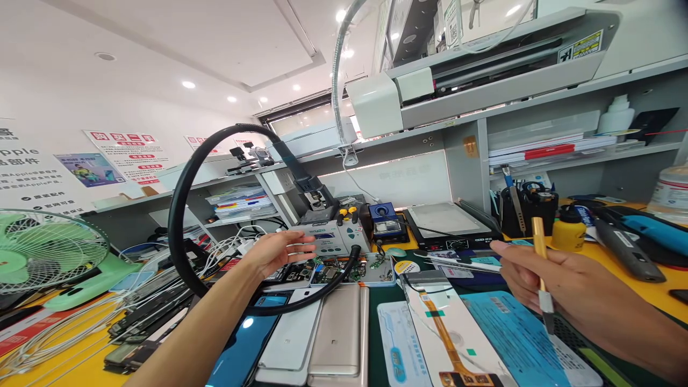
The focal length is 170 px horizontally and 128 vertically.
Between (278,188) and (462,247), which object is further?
(278,188)

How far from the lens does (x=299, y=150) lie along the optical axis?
1.432ft

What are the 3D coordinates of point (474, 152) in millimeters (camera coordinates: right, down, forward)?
(291, -120, 375)

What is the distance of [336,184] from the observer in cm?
67.5

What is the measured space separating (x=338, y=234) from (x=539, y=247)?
0.320 m

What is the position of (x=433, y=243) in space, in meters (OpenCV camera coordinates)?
(0.201, 0.143, 0.375)

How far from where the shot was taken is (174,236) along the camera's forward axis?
0.840 ft

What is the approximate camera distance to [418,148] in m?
0.545

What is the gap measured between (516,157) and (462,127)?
13.8 centimetres

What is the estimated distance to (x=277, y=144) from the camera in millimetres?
370

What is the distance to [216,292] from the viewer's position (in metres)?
0.217

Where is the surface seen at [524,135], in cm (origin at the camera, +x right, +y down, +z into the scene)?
(36.2, -15.2, 34.0)

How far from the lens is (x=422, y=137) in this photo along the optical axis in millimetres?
518

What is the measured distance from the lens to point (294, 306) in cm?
32.1

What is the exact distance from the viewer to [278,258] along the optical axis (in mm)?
316

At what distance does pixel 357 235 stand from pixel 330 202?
13.9 centimetres

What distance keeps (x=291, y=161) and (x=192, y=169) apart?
181 mm

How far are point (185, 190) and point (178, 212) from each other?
0.044 metres

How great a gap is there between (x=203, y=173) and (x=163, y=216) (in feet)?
2.343
